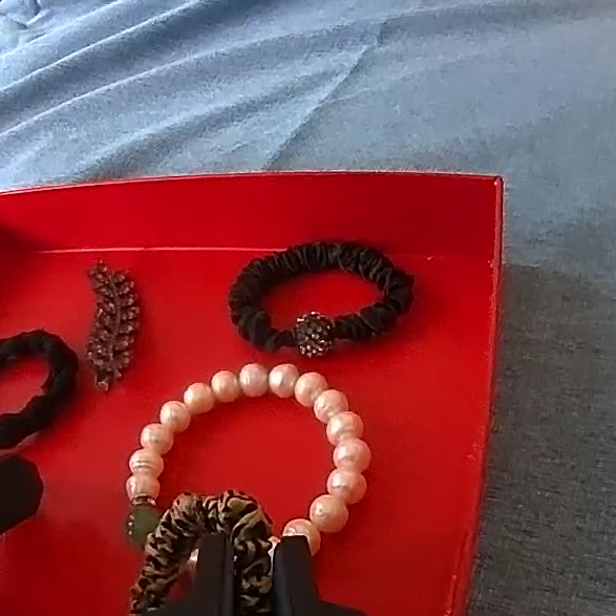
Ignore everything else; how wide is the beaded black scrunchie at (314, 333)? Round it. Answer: 2 in.
